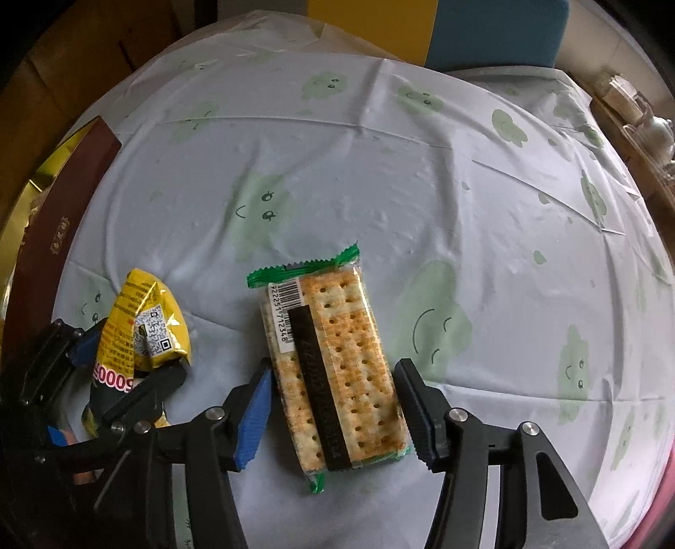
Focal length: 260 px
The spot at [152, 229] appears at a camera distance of 14.6 centimetres.
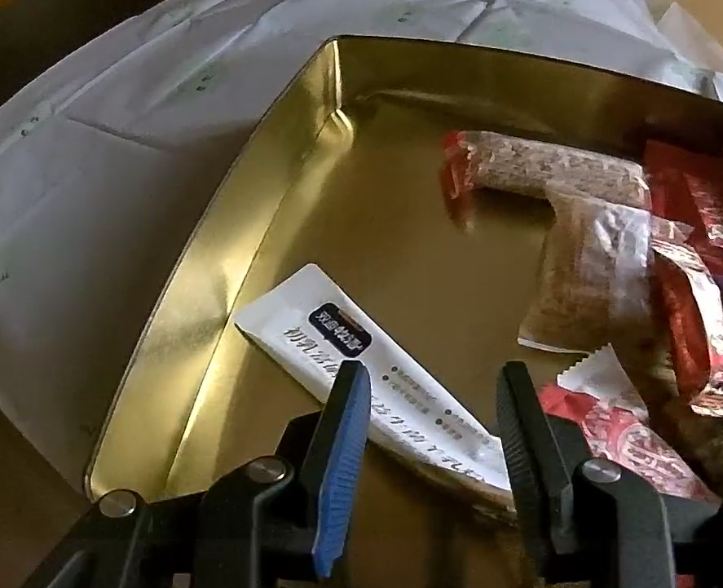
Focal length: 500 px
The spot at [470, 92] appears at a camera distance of 28.4 centimetres.
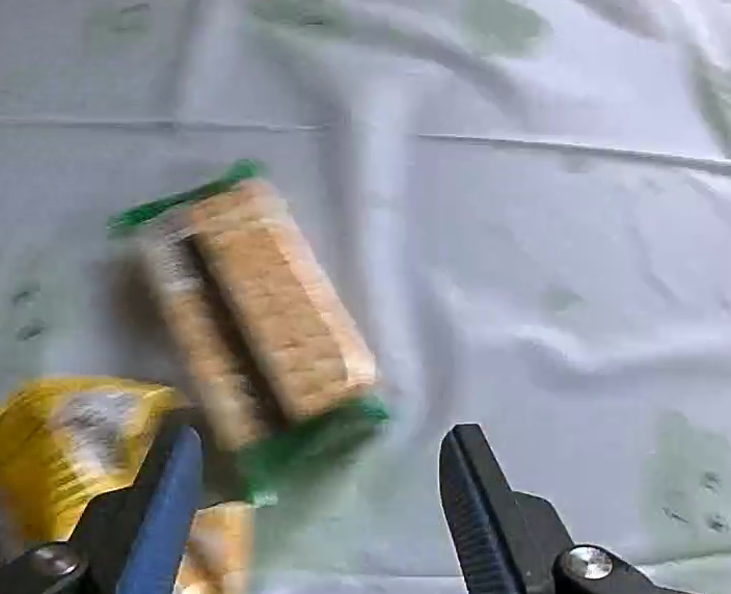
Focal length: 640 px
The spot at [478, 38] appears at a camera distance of 28.4 centimetres.
